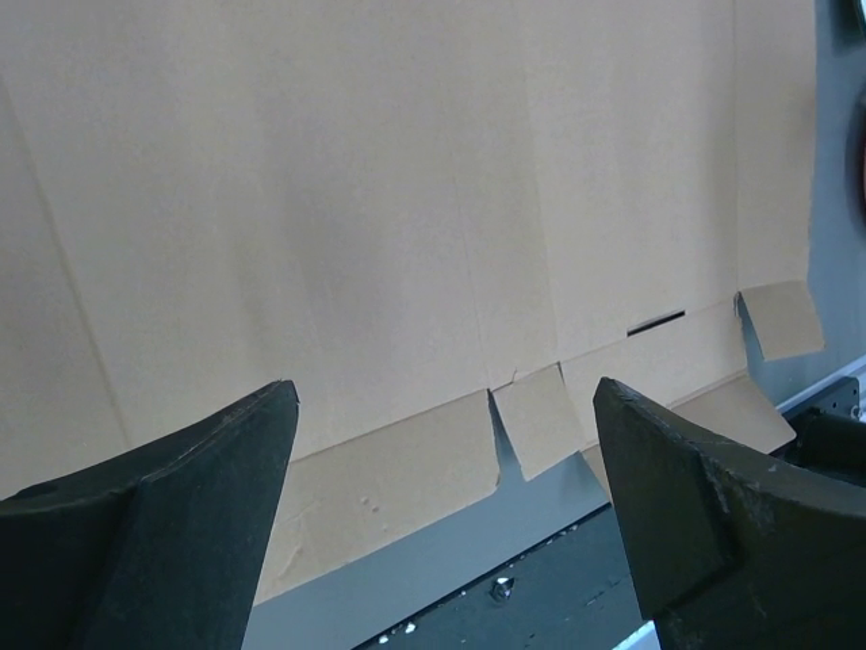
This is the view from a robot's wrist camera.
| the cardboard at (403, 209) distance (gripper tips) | 152 mm |
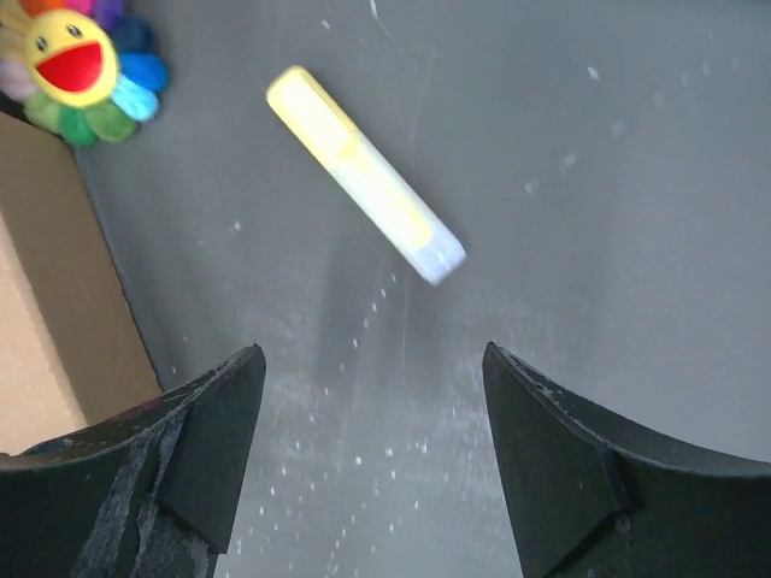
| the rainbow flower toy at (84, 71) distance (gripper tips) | 185 mm |
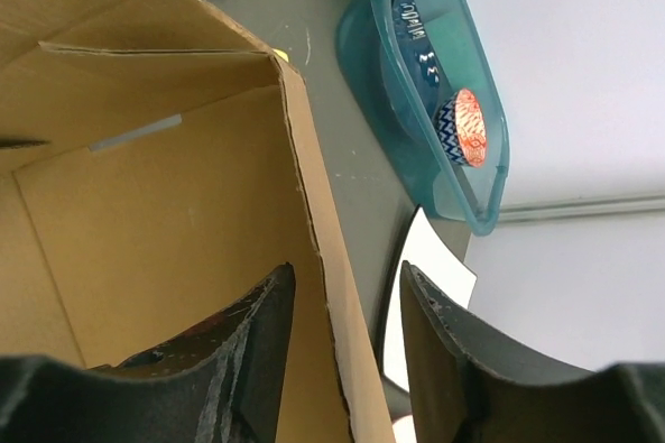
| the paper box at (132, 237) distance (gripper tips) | 122 mm |
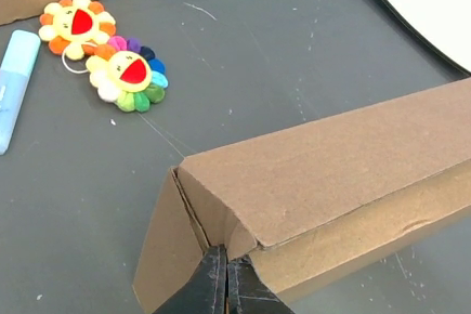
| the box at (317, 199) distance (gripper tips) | 37 mm |
